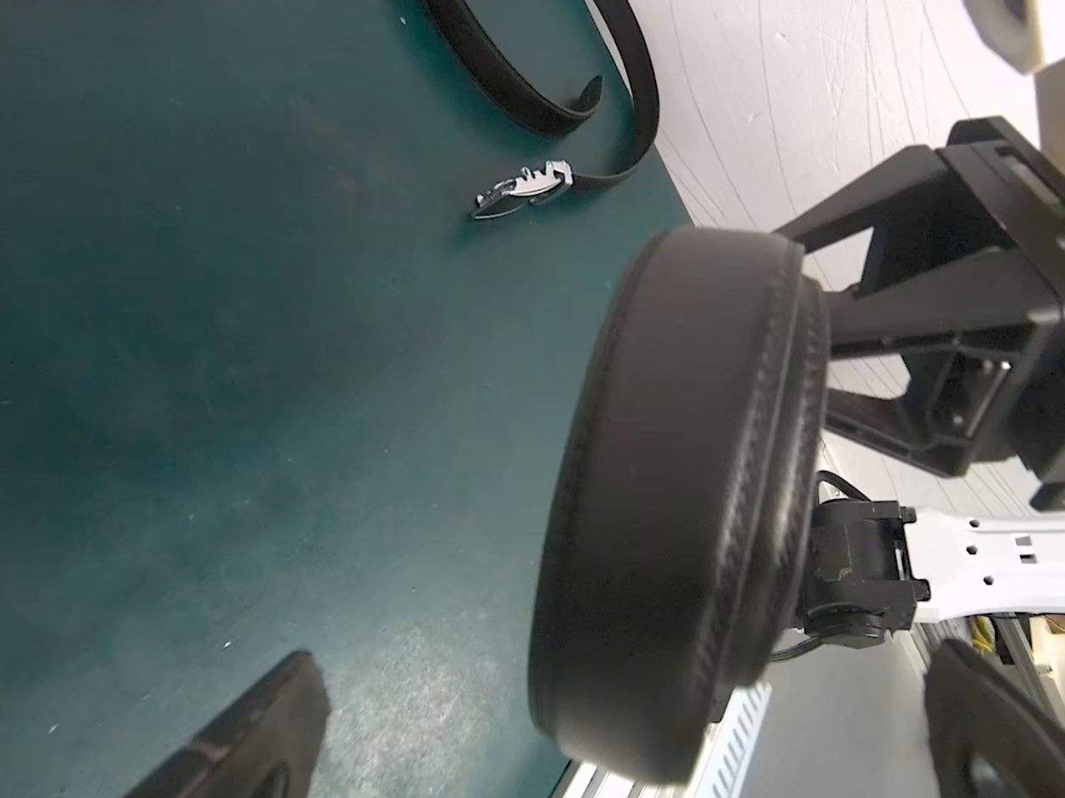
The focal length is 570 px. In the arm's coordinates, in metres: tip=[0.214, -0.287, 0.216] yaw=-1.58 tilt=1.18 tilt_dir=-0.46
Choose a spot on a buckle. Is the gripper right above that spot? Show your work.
Buckle: pixel (540, 185)
Going straight down, the gripper lands at: (542, 696)
Error right in the picture ≈ 0.101 m
Error up in the picture ≈ 0.302 m
Picture right, in the arm's axes = (cos(yaw), sin(yaw)) = (cos(-1.58), sin(-1.58)) = (-0.009, -1.000)
Picture up, in the arm's axes = (-sin(yaw), cos(yaw)) = (1.000, -0.009)
Move = error right * picture right + error up * picture up = 0.101 * (-0.009, -1.000) + 0.302 * (1.000, -0.009) = (0.301, -0.104) m
Target = tip + move = (0.214, -0.287) + (0.301, -0.104) = (0.515, -0.391) m
Distance to move = sqrt(0.301^2 + (-0.104)^2) = 0.318 m
Lined up (within 0.02 m)? 0.318 >= 0.02, so no
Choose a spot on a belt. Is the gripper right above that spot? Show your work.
Belt: pixel (540, 114)
Going straight down, the gripper lands at: (542, 696)
Error right in the picture ≈ 0.106 m
Error up in the picture ≈ 0.388 m
Picture right, in the arm's axes = (cos(yaw), sin(yaw)) = (cos(-1.58), sin(-1.58)) = (-0.009, -1.000)
Picture up, in the arm's axes = (-sin(yaw), cos(yaw)) = (1.000, -0.009)
Move = error right * picture right + error up * picture up = 0.106 * (-0.009, -1.000) + 0.388 * (1.000, -0.009) = (0.387, -0.109) m
Target = tip + move = (0.214, -0.287) + (0.387, -0.109) = (0.601, -0.396) m
Distance to move = sqrt(0.387^2 + (-0.109)^2) = 0.402 m
Lined up (within 0.02 m)? 0.402 >= 0.02, so no
